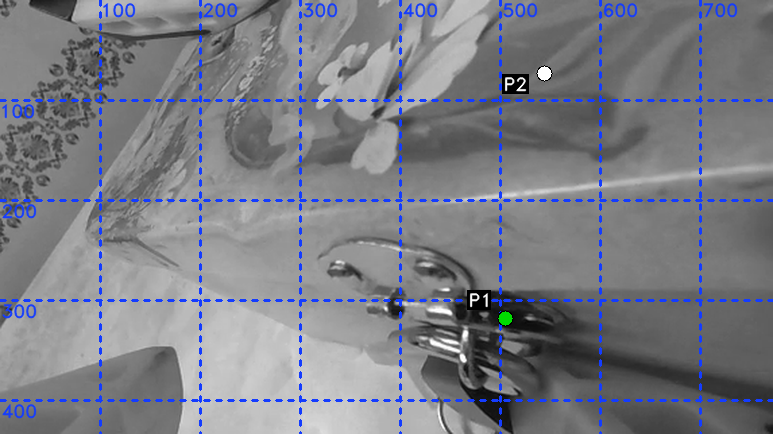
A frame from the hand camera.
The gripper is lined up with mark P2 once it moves 0.7 inches to the right and 2.3 inches up.
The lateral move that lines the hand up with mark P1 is 0.8 inches to the right.
